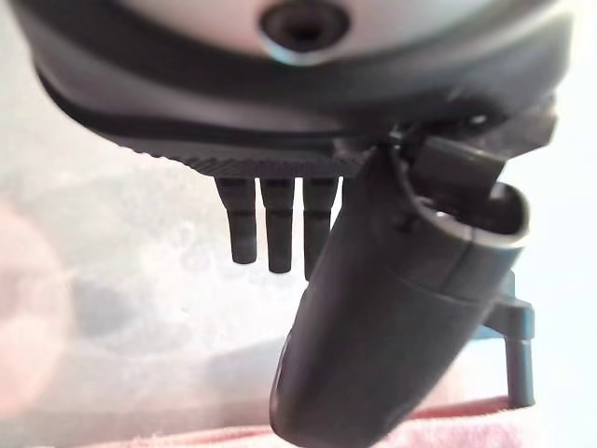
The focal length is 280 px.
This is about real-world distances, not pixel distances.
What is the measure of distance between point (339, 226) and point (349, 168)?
1.9 cm

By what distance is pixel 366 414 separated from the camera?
2.69 inches

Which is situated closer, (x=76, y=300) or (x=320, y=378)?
(x=320, y=378)

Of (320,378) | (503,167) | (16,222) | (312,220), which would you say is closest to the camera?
(503,167)

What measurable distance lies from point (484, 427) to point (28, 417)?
344mm

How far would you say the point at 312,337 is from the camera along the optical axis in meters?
0.070

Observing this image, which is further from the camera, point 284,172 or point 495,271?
point 284,172

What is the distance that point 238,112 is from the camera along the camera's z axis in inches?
2.00

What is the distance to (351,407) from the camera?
0.069 metres

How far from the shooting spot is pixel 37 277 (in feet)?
0.742

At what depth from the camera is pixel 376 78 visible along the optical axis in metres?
0.043

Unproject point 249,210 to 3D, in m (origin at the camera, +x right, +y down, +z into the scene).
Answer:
(-0.025, -0.012, 0.142)

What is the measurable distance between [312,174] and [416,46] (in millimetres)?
46

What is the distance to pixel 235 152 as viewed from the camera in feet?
0.204

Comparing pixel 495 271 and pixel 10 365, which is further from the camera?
pixel 10 365

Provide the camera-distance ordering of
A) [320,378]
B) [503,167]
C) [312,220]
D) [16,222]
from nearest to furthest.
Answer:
[503,167] → [320,378] → [312,220] → [16,222]

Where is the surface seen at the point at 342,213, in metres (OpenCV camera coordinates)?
(0.010, -0.005, 0.062)

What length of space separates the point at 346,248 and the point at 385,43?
0.036 m

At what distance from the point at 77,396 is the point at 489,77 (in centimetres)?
32.1

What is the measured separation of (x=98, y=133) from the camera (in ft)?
0.214

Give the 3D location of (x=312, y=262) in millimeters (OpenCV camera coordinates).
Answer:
(7, 16, 154)

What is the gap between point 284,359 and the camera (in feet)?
0.288
